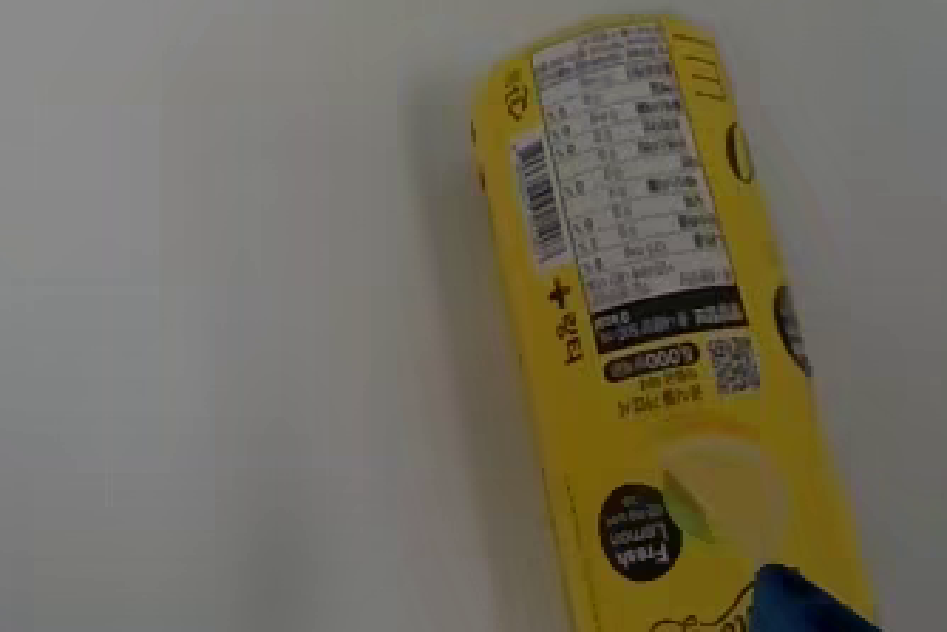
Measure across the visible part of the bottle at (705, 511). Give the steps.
Physical size ≈ 5.9 cm
Edges: (558, 541), (839, 484)
Size in the image = √((839 − 558)² + (541 − 484)²) = 287 px
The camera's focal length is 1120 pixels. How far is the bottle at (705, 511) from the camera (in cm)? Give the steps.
Distance from the camera = focal length × physical size ÷ size in the image = 1120 × 5.9 ÷ 287 = 23.0 cm
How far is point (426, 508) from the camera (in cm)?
26.9
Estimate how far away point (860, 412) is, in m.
0.293
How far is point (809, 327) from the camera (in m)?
0.299
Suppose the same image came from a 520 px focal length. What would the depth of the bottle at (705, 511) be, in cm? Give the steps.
Distance from the camera = focal length × physical size ÷ size in the image = 520 × 5.9 ÷ 287 = 10.7 cm
